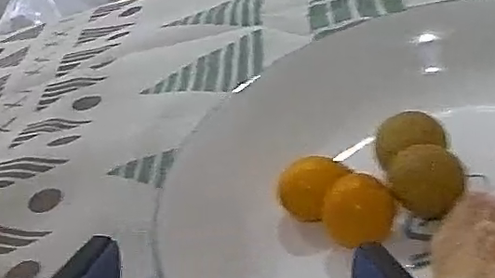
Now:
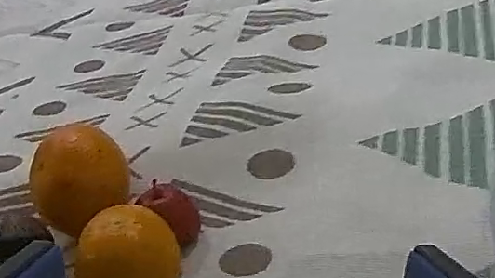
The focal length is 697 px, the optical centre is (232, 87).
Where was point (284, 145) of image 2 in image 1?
[55, 184]
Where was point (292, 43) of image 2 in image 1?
[74, 105]
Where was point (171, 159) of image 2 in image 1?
out of view
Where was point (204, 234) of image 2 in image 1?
out of view
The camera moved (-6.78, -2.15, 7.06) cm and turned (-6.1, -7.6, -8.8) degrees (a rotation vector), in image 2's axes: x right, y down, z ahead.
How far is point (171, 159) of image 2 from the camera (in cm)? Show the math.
Same point in image 1: out of view, so can't triangulate
Depth ≈ 28.7 cm
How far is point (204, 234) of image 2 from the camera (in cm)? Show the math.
Same point in image 1: out of view, so can't triangulate
Depth ≈ 25.3 cm
